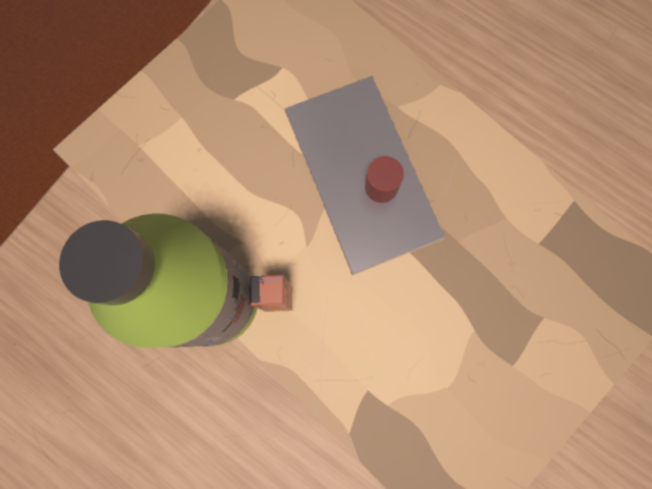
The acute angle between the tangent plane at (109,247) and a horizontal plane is 0°.
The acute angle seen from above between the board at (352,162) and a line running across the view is 68°.
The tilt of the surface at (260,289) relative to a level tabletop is 0°.
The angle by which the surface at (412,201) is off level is 0°.
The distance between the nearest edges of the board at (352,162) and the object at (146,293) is 64mm.
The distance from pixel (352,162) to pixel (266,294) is 124mm.
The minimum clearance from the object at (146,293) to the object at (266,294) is 4mm.
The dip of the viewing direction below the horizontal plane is 79°.
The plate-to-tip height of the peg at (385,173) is 28mm.
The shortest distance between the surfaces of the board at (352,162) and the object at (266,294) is 41mm.
